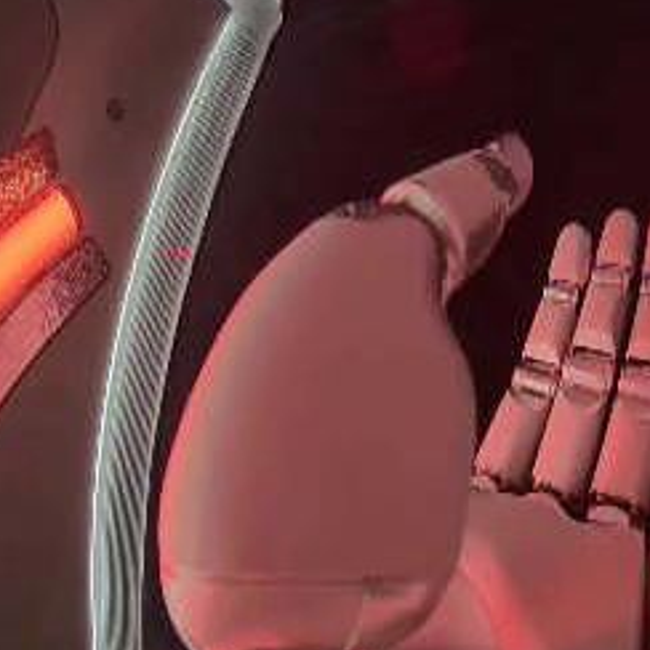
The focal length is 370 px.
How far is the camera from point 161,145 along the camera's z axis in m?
1.382

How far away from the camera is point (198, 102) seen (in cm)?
142.2

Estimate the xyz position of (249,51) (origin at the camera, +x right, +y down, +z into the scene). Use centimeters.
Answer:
(-40.4, -95.2, 148.2)

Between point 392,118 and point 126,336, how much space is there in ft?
3.903

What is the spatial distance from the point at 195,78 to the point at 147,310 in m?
0.773

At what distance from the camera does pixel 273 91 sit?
1.362m

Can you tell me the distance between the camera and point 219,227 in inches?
55.53

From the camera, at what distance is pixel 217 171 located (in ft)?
4.959

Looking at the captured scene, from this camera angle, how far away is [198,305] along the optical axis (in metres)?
1.418

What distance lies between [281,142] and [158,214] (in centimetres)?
57.9

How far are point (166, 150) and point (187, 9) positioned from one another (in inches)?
18.68

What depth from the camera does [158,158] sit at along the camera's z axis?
1387 mm

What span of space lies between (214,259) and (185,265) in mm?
201

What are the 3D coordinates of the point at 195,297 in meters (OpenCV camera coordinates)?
(-0.520, -0.079, 1.451)

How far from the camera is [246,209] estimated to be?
1289mm

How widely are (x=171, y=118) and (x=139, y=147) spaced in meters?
0.169

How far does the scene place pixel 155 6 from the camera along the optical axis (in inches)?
45.97

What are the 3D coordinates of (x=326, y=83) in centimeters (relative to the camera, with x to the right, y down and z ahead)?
(-2.8, -62.9, 111.2)
